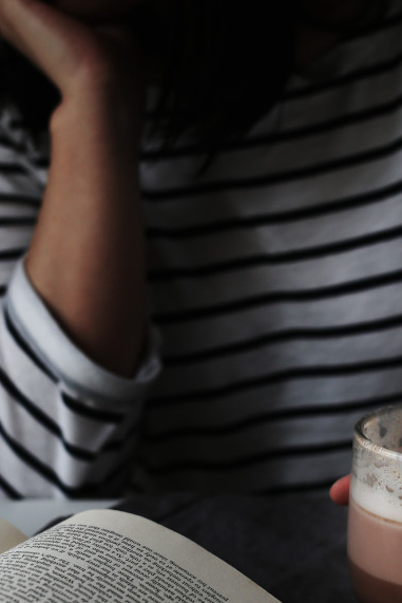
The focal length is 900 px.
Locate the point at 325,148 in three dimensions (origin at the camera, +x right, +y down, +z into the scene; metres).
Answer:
(0.14, -0.18, 1.04)

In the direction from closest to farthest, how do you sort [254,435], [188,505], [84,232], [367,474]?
[367,474] < [188,505] < [84,232] < [254,435]

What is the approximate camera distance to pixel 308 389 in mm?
1055

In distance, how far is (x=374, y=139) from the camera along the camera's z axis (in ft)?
3.42

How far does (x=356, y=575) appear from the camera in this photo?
595mm

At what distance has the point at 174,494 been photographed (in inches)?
30.8

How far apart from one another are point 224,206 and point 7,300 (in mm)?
283

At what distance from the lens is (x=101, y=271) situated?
35.1 inches

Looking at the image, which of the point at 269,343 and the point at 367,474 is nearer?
the point at 367,474

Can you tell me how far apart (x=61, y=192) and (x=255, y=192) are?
237mm

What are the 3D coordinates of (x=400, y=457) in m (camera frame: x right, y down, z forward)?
(0.12, 0.10, 0.55)

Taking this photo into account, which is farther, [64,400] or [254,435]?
[254,435]

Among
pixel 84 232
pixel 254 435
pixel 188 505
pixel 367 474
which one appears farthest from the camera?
pixel 254 435

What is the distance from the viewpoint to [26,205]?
1.07 m

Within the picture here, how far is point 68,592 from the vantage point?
52 cm

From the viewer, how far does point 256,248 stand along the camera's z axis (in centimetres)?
105

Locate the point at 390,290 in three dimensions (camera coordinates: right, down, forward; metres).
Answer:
(0.22, -0.01, 1.03)

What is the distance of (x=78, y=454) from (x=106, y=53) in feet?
1.39

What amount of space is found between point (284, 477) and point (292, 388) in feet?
0.38

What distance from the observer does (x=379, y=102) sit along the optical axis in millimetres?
1047

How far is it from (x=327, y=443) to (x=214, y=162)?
1.17 ft

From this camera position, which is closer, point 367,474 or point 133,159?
point 367,474
